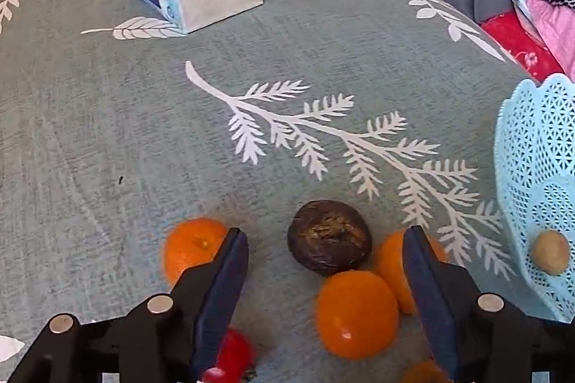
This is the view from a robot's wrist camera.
If the smaller orange at pixel (195, 240) is dragged toward the dark wrinkled fruit at pixel (327, 235), which side of the smaller orange at pixel (195, 240) trails, left or right? Format: JSON

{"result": "left"}

Suppose the image is rotated so its right edge becomes the top edge. Would the smaller orange at pixel (195, 240) be above or below the dark wrinkled fruit at pixel (327, 235)? Format: JSON

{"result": "below"}

With y pointing up, when moving the mouse from the small red fruit at pixel (234, 368) to the smaller orange at pixel (195, 240), is the vertical offset negative or positive? Format: JSON

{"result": "positive"}

